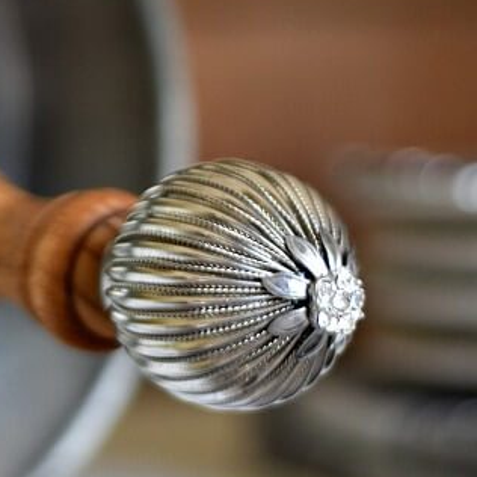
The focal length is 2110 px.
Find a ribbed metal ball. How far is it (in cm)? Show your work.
Location: (233, 284)
Opposite edges: (109, 248), (353, 323)
Size in the image = √((353 - 109)² + (323 - 248)²) = 255 px
True size ≈ 4.0 cm
Depth = focal length × true size / size in the image = 2110 × 4.0 / 255 = 33.1 cm
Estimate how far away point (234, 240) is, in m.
0.327
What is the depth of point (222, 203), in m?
0.332
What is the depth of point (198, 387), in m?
0.333
